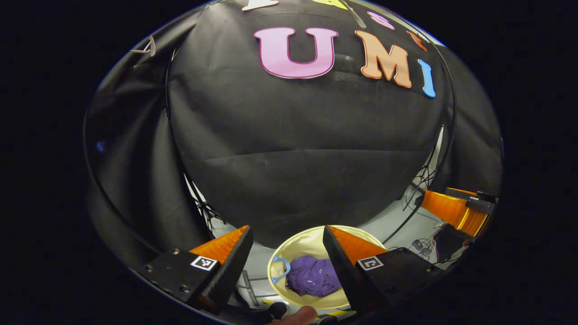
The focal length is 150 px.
How far is the point at column 223, row 204 from where the picture was taken? [centimetres] Digits only. 61.2
How far is the point at column 325, row 151 from where the picture was taken? [centimetres] Digits only. 55.0
How far is the point at column 221, row 162 from where the picture was taken? [centimetres] Digits only. 50.3
How far is the point at column 213, row 106 from where the picture was taken? [centimetres] Digits only. 39.3
How far is the point at column 266, row 207 from where the picture was taken? [centimetres] Digits only. 63.9
How far is the point at column 321, row 211 from where the picture was taken? [centimetres] Digits only. 70.0
How far off is the point at column 391, row 143 from whoever took this picture? [centimetres] Digits only. 52.0
